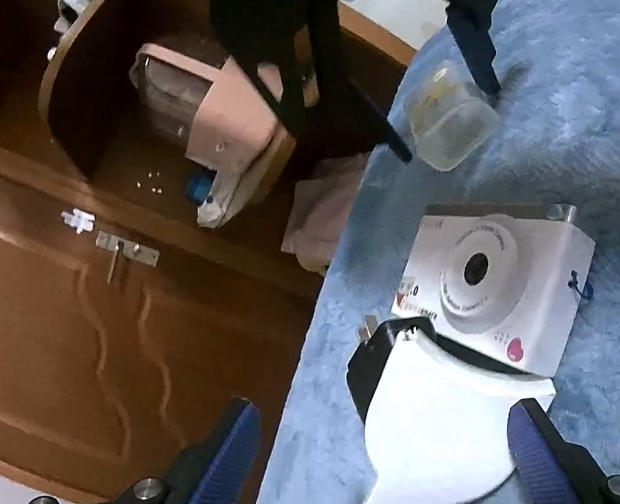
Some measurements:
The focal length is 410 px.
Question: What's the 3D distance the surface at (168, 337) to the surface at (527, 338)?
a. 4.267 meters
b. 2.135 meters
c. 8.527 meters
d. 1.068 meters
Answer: d

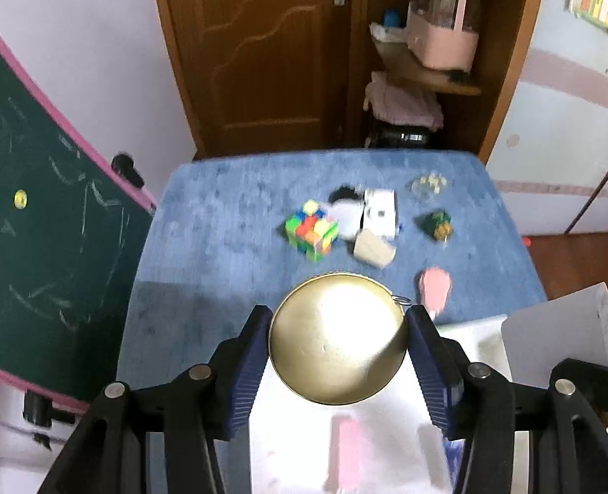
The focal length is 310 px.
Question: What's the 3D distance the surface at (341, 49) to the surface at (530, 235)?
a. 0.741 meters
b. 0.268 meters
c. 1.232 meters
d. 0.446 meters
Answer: c

